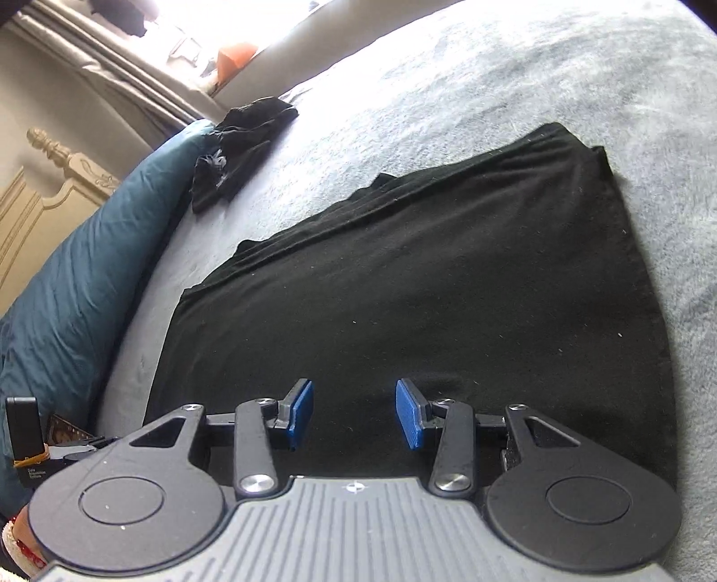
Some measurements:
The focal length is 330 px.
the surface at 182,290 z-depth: 48.1 centimeters
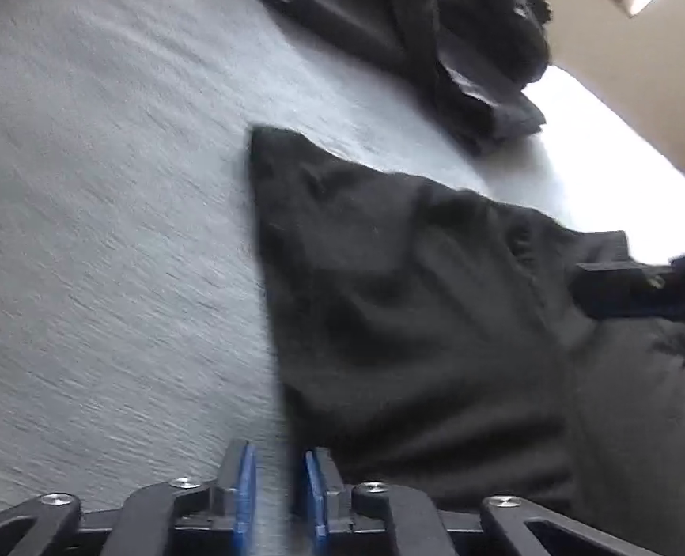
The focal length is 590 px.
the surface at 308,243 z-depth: 21.7 centimeters
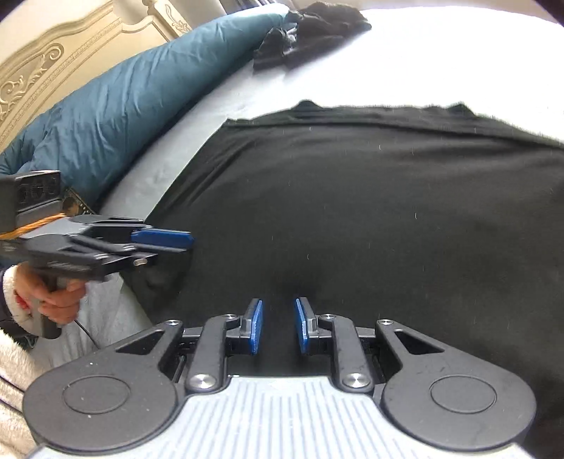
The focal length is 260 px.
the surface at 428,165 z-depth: 17.9 centimeters
